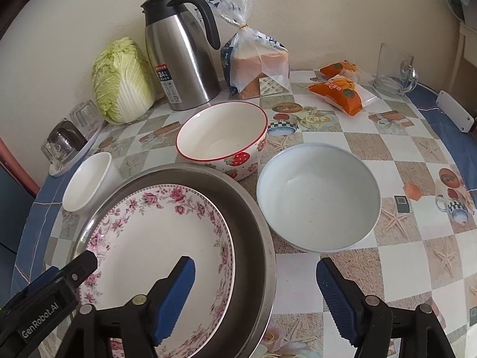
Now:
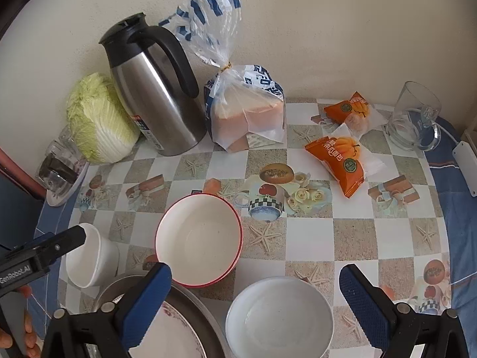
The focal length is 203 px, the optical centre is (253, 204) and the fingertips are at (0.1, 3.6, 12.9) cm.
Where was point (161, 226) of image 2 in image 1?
[184, 128]
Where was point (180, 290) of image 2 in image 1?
[201, 170]
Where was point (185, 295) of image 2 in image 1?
[208, 173]
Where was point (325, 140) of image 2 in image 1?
[324, 82]
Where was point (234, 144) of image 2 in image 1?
[248, 88]
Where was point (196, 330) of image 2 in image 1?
[219, 209]
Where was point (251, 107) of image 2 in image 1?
[264, 53]
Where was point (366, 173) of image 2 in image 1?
[364, 102]
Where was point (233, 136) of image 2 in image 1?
[248, 77]
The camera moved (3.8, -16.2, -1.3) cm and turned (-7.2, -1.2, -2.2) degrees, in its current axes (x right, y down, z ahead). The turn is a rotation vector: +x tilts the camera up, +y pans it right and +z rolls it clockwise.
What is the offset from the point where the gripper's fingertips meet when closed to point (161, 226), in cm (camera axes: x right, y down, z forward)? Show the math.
Same point in image 1: (184, 128)
Lens distortion: too large to triangulate
Depth ≈ 24.4 cm
Right of the camera ≈ -12.0 cm
Down from the camera ≈ 2.8 cm
From the fingertips = (right, down, depth) − fingertips = (-12.0, 2.8, 24.4) − (0.1, 3.6, 12.9) = (-12.1, -0.8, 11.5) cm
Is that point where the fingertips would close? no
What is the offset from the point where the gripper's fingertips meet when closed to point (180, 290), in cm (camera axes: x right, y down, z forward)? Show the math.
Same point in image 1: (201, 170)
Lens distortion: too large to triangulate
Depth ≈ 21.0 cm
Right of the camera ≈ -8.5 cm
Down from the camera ≈ 10.0 cm
From the fingertips = (right, down, depth) − fingertips = (-8.5, 10.0, 21.0) − (0.1, 3.6, 12.9) = (-8.6, 6.4, 8.1) cm
Is that point where the fingertips would close? no
